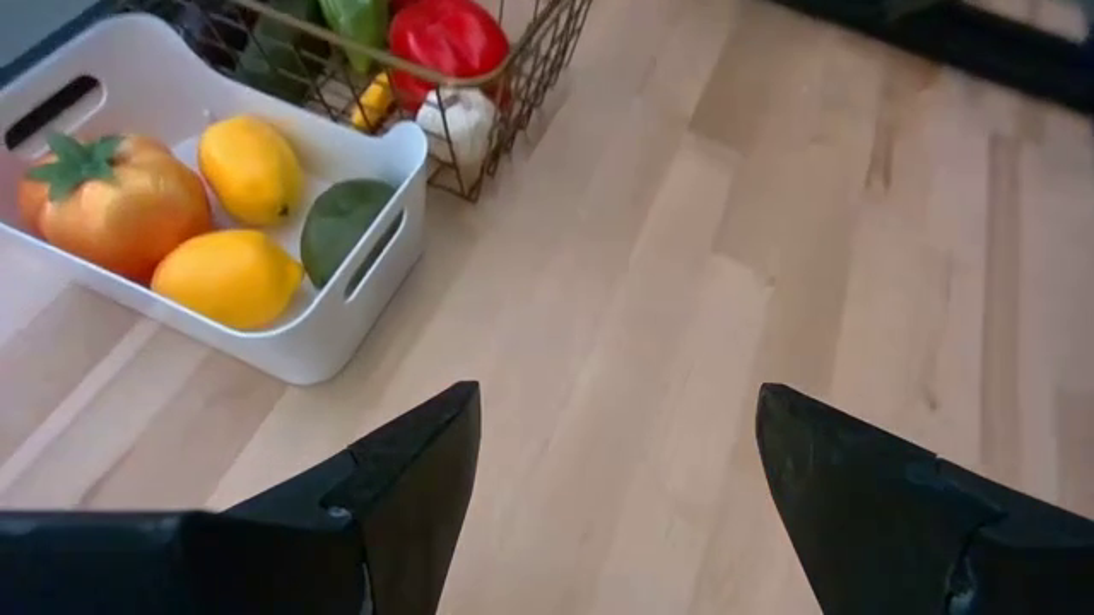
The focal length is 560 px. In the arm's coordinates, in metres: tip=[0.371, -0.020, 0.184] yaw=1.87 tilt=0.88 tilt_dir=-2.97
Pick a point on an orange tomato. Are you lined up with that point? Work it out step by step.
Orange tomato: at (108, 204)
Spot straight below the gripper: (516, 543)
Gap right in the image ≈ -0.206 m
Gap up in the image ≈ 0.137 m
Image right, in the arm's axes = (cos(yaw), sin(yaw)) = (cos(1.87), sin(1.87)) = (-0.295, 0.956)
Image up, in the arm's axes = (-sin(yaw), cos(yaw)) = (-0.956, -0.295)
Move = gap right · image right + gap up · image up = -0.206 · (-0.295, 0.956) + 0.137 · (-0.956, -0.295) = (-0.070, -0.237) m
Target = tip + move = (0.371, -0.020) + (-0.070, -0.237) = (0.301, -0.257) m
Length of the move = √((-0.070)² + (-0.237)²) = 0.247 m
Lined up (within 0.02 m)? 0.247 ≥ 0.02, so no
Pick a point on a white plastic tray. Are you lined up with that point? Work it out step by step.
White plastic tray: at (337, 344)
Spot straight below the gripper: (516, 543)
Gap right in the image ≈ -0.096 m
Gap up in the image ≈ 0.086 m
Image right, in the arm's axes = (cos(yaw), sin(yaw)) = (cos(1.87), sin(1.87)) = (-0.295, 0.956)
Image up, in the arm's axes = (-sin(yaw), cos(yaw)) = (-0.956, -0.295)
Move = gap right · image right + gap up · image up = -0.096 · (-0.295, 0.956) + 0.086 · (-0.956, -0.295) = (-0.054, -0.117) m
Target = tip + move = (0.371, -0.020) + (-0.054, -0.117) = (0.317, -0.137) m
Length of the move = √((-0.054)² + (-0.117)²) = 0.129 m
Lined up (within 0.02 m)? 0.129 ≥ 0.02, so no
